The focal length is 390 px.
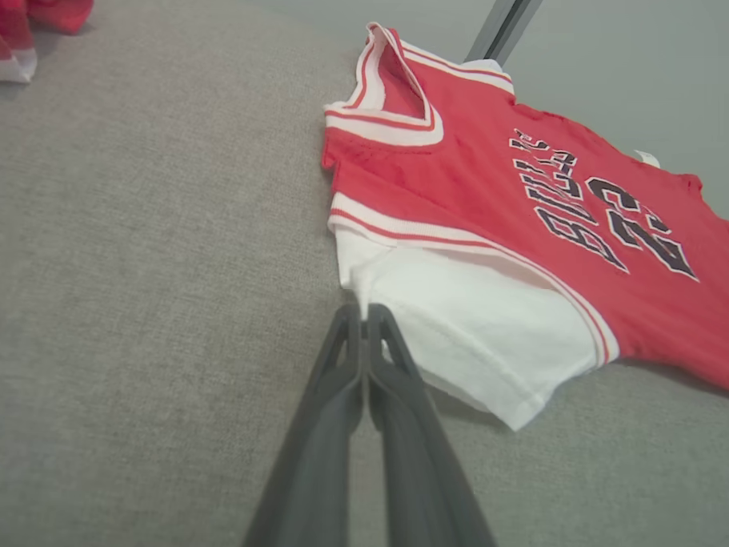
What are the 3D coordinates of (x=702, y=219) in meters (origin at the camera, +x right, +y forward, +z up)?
(0.330, 0.369, 0.053)

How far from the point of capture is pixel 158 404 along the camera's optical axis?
12.5cm

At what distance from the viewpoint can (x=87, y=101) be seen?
18.7 centimetres

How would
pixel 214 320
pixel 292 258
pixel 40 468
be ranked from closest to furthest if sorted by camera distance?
pixel 40 468 < pixel 214 320 < pixel 292 258

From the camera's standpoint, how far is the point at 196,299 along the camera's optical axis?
0.483 ft

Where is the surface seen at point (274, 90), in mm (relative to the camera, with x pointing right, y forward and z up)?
(-55, 248, 114)

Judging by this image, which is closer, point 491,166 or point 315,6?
point 491,166

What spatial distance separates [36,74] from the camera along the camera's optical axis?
0.615 feet

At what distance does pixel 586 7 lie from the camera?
2.083 ft

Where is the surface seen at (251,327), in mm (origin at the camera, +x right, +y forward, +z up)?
(-42, 149, -20)

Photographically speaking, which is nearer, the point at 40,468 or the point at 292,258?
the point at 40,468

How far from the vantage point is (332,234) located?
0.612 feet

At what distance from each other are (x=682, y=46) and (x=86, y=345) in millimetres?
938

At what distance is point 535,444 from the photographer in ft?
0.525

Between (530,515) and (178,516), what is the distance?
12.4 centimetres

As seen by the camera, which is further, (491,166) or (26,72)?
(491,166)

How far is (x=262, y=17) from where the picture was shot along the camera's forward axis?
0.334 metres

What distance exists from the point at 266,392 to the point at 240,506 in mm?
36

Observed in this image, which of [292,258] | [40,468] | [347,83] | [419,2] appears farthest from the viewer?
[419,2]

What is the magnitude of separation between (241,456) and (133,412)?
0.120 ft

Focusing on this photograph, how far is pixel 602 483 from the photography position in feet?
0.526

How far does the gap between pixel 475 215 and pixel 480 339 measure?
0.096 meters

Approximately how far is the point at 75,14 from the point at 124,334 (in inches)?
7.85
